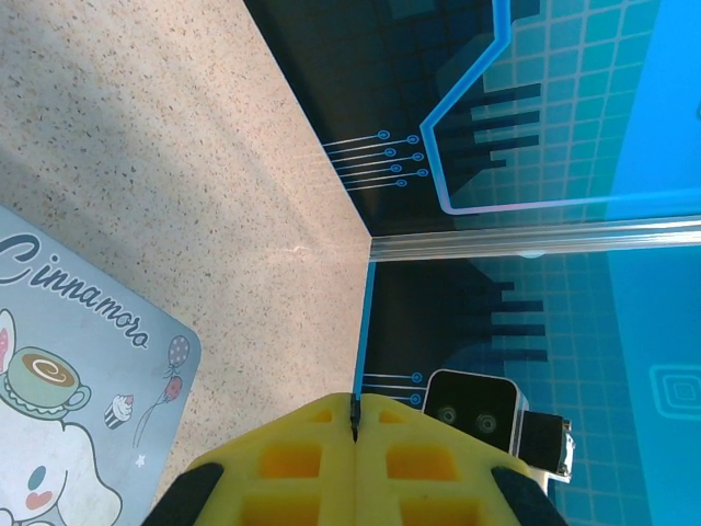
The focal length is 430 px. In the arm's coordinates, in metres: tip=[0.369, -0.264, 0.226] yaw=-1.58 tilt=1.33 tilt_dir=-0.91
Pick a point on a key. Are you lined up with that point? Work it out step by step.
Key: pixel (354, 416)
Going straight down, the gripper lands: left of the picture
Offset right in the picture ≈ -0.015 m (measured in the arm's xy plane; from this camera angle, the point appears right of the landing spot)
Offset up in the picture ≈ 0.003 m
Picture right, in the arm's axes = (cos(yaw), sin(yaw)) = (cos(-1.58), sin(-1.58)) = (-0.009, -1.000)
Picture up, in the arm's axes = (-sin(yaw), cos(yaw)) = (1.000, -0.009)
Move = offset right * picture right + offset up * picture up = -0.015 * (-0.009, -1.000) + 0.003 * (1.000, -0.009) = (0.003, 0.015) m
Target = tip + move = (0.369, -0.264) + (0.003, 0.015) = (0.372, -0.249) m
Distance to move = sqrt(0.003^2 + 0.015^2) = 0.015 m
Lined up (within 0.02 m)? 0.015 < 0.02, so yes
